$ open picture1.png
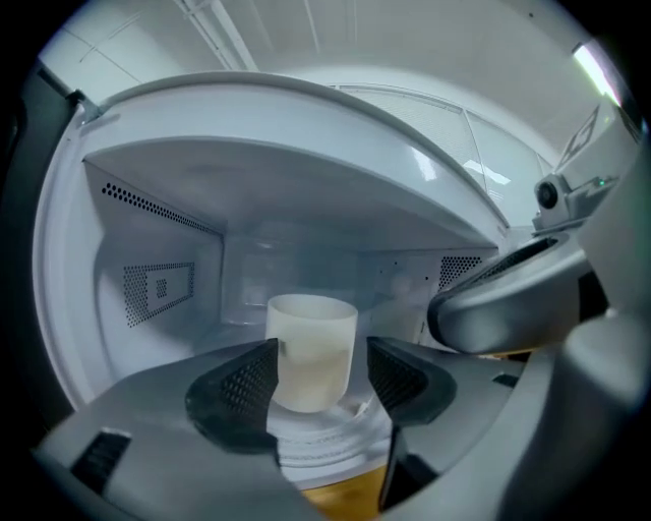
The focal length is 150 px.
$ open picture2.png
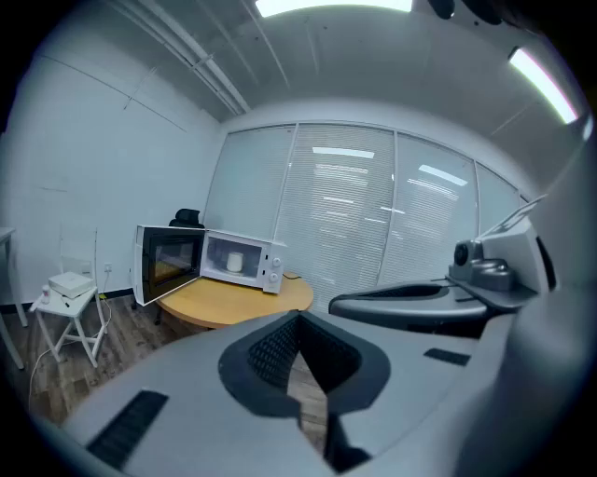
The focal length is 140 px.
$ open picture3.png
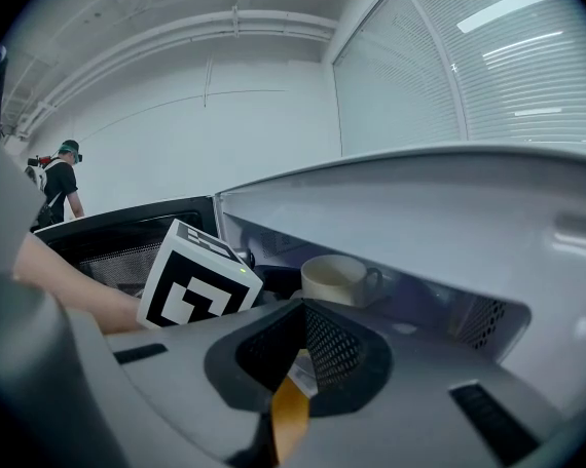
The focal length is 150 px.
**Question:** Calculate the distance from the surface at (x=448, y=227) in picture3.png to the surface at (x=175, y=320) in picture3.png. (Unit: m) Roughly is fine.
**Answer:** 0.14

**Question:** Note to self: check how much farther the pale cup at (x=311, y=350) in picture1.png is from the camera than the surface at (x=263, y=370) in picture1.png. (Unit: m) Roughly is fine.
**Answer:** 0.03

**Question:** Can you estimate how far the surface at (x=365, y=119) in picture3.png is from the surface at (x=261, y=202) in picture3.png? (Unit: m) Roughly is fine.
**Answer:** 1.38

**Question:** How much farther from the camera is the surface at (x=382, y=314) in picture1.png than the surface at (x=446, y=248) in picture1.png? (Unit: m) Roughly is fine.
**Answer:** 0.10

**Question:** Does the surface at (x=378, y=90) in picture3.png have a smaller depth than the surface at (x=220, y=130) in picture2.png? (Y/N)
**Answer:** Y

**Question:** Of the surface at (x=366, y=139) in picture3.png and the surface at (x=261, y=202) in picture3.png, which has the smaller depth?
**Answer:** surface at (x=261, y=202) in picture3.png

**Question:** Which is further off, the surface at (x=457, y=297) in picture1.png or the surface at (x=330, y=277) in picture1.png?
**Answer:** surface at (x=330, y=277) in picture1.png

